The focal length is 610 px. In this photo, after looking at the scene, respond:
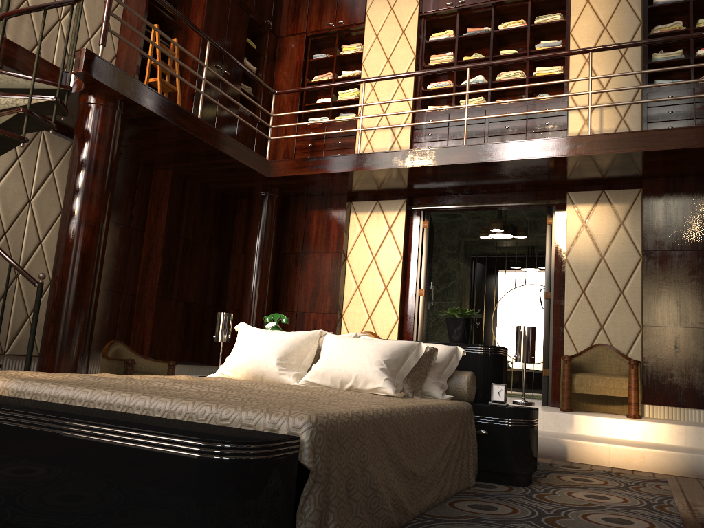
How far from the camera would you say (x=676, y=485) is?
3290 millimetres

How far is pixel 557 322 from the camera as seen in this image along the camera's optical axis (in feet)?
17.5

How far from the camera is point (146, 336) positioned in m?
5.57

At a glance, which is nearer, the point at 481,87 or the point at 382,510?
the point at 382,510

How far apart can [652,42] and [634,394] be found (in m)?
2.63

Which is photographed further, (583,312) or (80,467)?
(583,312)

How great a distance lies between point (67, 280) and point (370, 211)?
3036mm

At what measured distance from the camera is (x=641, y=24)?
537cm

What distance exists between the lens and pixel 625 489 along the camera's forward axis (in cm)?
297

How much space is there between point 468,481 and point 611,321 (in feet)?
9.53

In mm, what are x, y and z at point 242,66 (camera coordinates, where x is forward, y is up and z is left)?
(5509, 1786, 991)

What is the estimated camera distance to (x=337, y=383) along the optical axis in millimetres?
2702

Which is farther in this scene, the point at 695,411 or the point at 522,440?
the point at 695,411

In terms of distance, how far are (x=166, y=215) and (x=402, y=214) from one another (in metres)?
2.25

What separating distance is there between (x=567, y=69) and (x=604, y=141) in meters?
1.40

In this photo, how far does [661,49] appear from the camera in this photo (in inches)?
221

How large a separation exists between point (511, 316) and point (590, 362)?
93.5 inches

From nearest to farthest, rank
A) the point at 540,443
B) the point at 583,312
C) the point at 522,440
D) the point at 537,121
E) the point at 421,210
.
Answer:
the point at 522,440, the point at 540,443, the point at 583,312, the point at 537,121, the point at 421,210

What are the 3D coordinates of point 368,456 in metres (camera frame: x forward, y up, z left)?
(1.72, -0.54, -0.05)

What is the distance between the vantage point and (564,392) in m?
4.61

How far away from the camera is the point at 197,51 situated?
588 cm

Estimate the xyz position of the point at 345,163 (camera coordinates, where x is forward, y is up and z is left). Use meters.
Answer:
(5.49, 0.90, 0.06)

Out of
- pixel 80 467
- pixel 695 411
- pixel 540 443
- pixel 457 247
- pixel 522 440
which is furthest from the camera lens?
pixel 457 247
